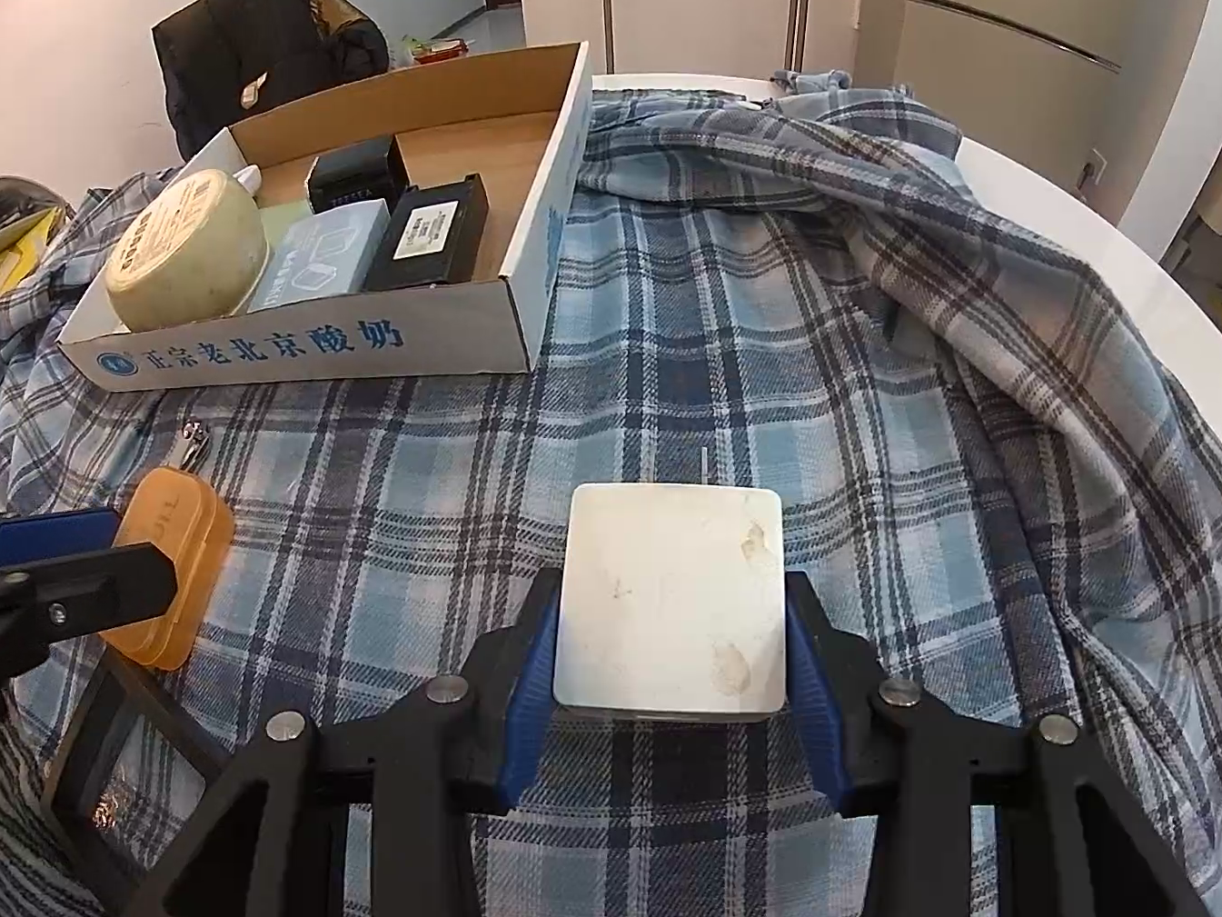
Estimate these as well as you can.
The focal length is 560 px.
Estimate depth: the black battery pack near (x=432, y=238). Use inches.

Approximately 6.9 in.

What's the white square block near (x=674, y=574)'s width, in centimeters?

Maybe 4.4 cm.

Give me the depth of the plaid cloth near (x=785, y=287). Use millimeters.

Approximately 184 mm.

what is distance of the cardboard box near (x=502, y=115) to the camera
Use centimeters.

About 25.3 cm.

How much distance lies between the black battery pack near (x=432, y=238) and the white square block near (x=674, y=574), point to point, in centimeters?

It comes to 14.4 cm.

